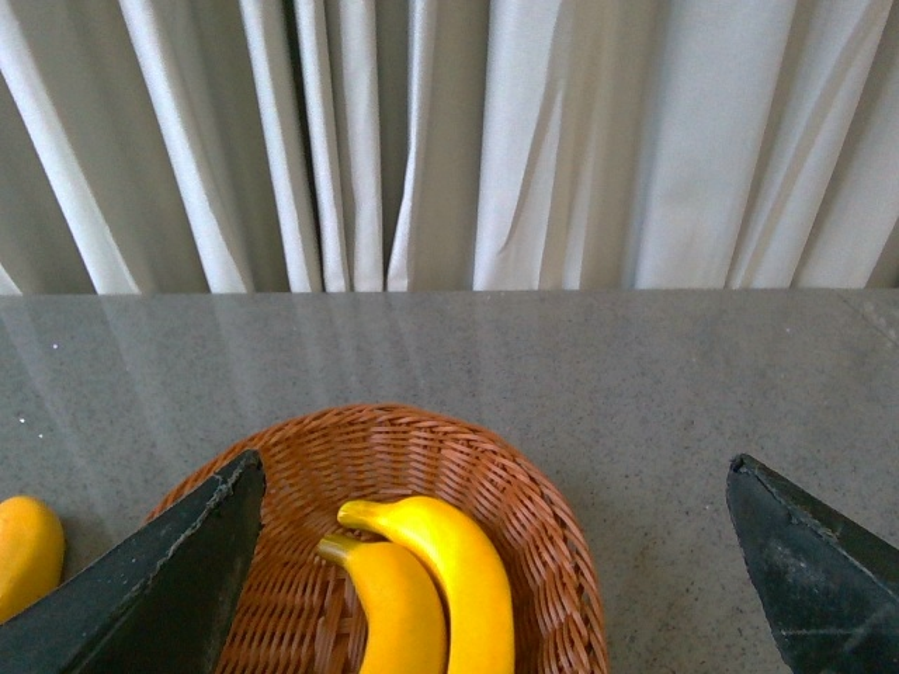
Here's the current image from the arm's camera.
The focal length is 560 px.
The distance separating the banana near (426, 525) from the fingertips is 0.232 meters.
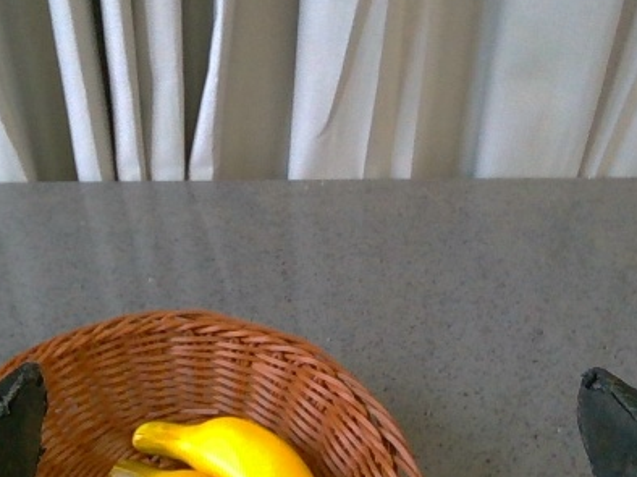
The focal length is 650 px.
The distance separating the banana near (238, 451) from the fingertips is 0.230 meters.
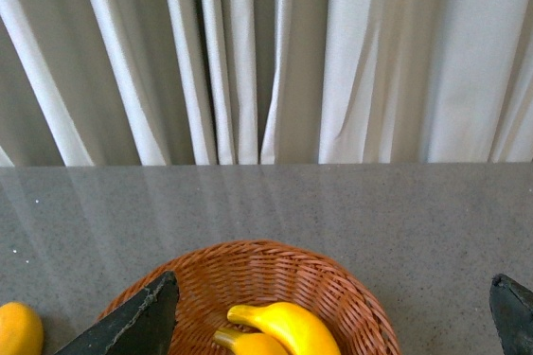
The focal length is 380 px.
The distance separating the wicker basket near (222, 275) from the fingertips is 0.286 meters.
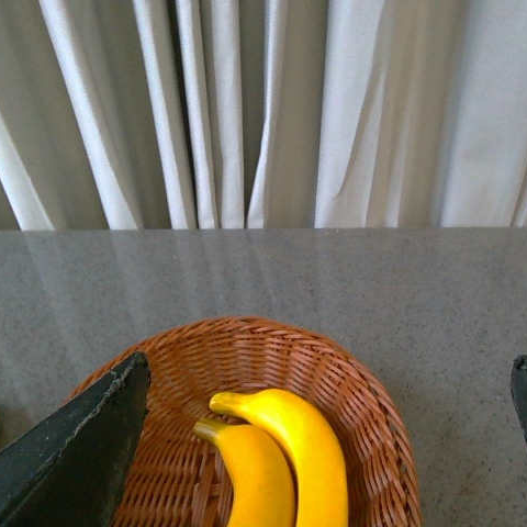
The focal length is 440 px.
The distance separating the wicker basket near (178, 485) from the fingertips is 0.264 meters.
